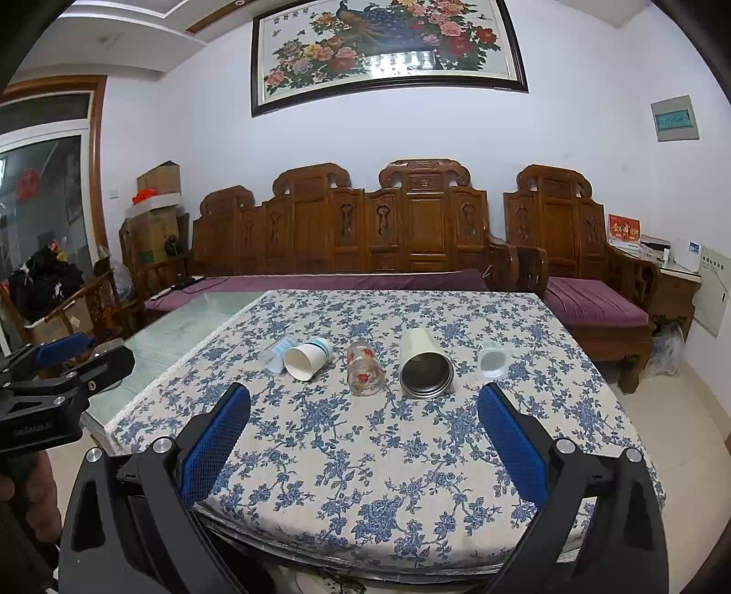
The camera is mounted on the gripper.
front-most of the spot at pixel (495, 129), the spot at pixel (247, 316): spot at pixel (247, 316)
farther-by the spot at pixel (447, 239) vs the spot at pixel (602, 345) (m): 0.64
nearer of the spot at pixel (423, 387) and the spot at pixel (177, 247): spot at pixel (423, 387)
